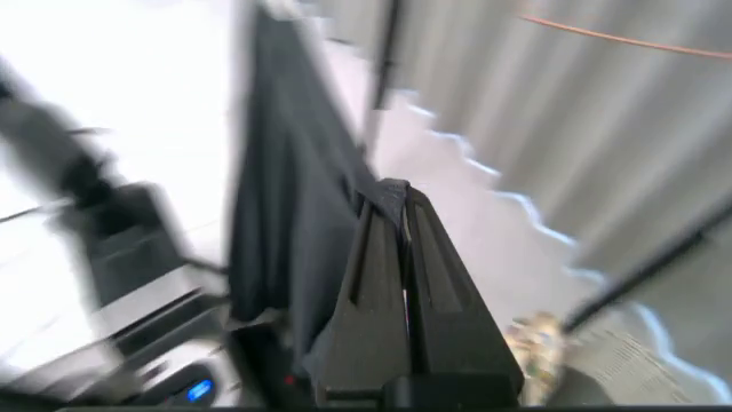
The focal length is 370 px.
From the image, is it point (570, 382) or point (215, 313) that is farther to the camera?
point (570, 382)

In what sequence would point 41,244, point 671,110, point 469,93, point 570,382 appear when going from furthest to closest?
1. point 469,93
2. point 41,244
3. point 671,110
4. point 570,382

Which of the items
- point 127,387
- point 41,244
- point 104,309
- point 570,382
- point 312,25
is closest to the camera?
point 127,387

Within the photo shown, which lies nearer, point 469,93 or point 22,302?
point 22,302

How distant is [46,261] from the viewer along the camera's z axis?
1105mm

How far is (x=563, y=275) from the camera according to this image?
128.9cm

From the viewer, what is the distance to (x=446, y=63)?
1.534m

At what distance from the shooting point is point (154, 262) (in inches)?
23.59

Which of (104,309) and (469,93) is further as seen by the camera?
(469,93)

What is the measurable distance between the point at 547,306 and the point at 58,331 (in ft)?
4.743

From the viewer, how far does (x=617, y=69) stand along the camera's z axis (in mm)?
1033

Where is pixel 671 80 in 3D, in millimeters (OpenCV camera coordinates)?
(783, -317, 920)

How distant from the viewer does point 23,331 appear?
982 millimetres

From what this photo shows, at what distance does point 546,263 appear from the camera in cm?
131.2

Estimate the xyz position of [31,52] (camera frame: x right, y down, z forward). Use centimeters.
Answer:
(-157.4, -73.3, 173.7)

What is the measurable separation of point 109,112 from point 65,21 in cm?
89.4

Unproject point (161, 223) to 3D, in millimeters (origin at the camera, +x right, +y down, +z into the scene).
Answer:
(-343, 30, 628)

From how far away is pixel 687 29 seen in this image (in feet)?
2.820

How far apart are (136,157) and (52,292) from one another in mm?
541

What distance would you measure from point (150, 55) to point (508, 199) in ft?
5.932

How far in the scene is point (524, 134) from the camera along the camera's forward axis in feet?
4.340

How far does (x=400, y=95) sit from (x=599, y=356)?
1443mm

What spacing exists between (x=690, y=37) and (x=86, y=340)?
1.697 meters
